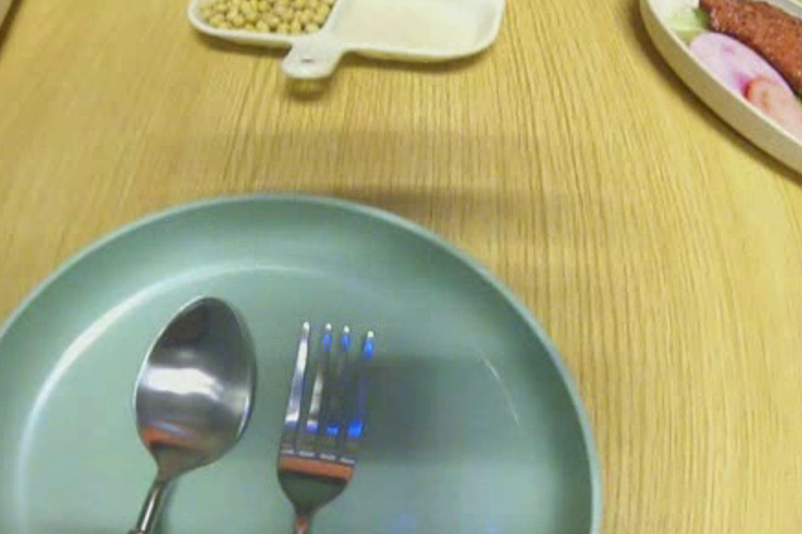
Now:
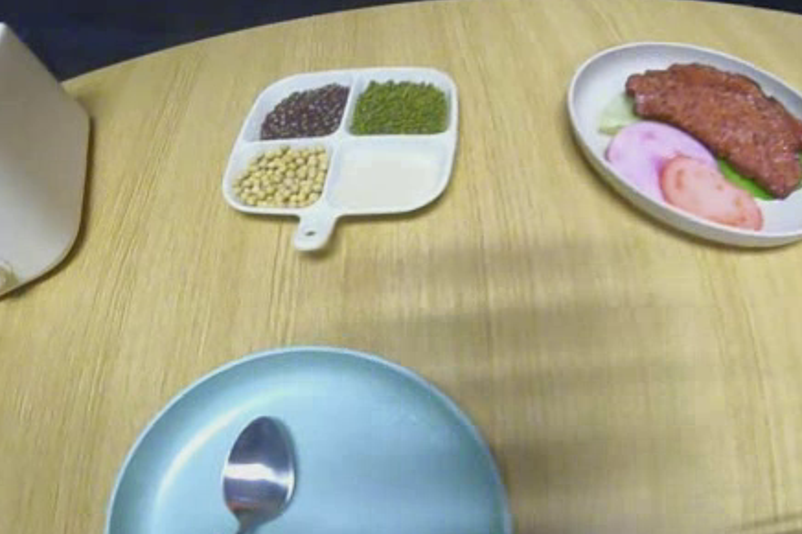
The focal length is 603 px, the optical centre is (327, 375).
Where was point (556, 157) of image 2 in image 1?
[618, 47]
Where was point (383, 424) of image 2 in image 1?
[398, 314]
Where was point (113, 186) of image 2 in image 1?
[45, 14]
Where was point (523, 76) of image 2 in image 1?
out of view
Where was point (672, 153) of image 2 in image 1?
[753, 74]
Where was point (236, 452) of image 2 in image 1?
[163, 347]
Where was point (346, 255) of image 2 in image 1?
[348, 100]
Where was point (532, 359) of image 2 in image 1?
[599, 264]
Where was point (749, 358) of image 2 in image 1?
out of view
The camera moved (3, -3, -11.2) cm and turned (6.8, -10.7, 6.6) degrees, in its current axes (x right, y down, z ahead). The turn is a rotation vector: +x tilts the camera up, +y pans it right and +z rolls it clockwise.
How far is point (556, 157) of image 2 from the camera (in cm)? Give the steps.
Match in image 1: (618, 47)
Lens distortion: too large to triangulate
Estimated depth ≈ 35.8 cm
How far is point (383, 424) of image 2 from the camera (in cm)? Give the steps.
Match in image 1: (398, 314)
Lens distortion: small
With the camera's turn undone = (398, 314) rotated by (-6.8, 10.7, -6.6) degrees = (512, 370)
Parallax in x = 512 − 383 = 129 px
Pixels from centre = 512 − 327 = 185 px
Depth = (focal length × move right − pixels from centre × move ahead) ÷ parallax = (603 × 3 − 185 × (-11.2)) ÷ 129 = (1809 − (-2072)) ÷ 129 = 3881 ÷ 129 = 30.1 cm
